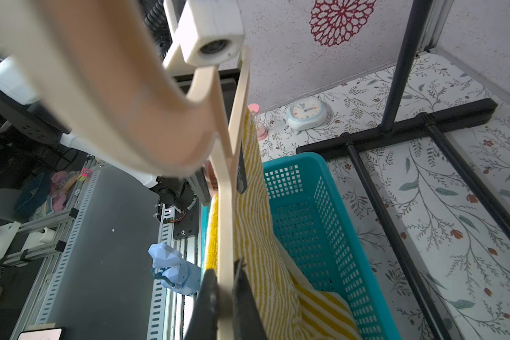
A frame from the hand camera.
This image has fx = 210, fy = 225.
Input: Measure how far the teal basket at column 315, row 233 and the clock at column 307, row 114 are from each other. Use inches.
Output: Around 12.3in, point to point.
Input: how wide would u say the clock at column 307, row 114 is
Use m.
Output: 0.119m
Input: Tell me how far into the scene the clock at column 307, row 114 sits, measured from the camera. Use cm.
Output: 59.7cm from the camera.
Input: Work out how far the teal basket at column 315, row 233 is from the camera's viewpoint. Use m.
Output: The depth is 0.442m.
